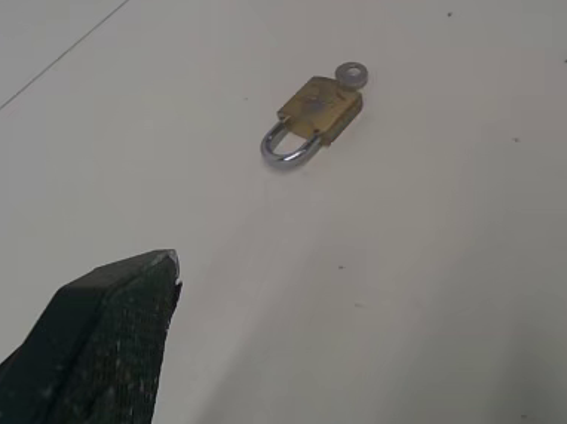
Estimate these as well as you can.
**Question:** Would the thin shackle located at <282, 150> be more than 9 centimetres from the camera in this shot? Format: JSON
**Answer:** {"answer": true}

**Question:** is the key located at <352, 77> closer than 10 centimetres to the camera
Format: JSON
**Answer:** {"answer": false}

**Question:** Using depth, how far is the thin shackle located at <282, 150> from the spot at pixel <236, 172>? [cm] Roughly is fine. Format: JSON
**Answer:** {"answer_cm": 2}

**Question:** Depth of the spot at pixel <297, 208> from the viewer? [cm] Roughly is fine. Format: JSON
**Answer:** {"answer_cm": 20}

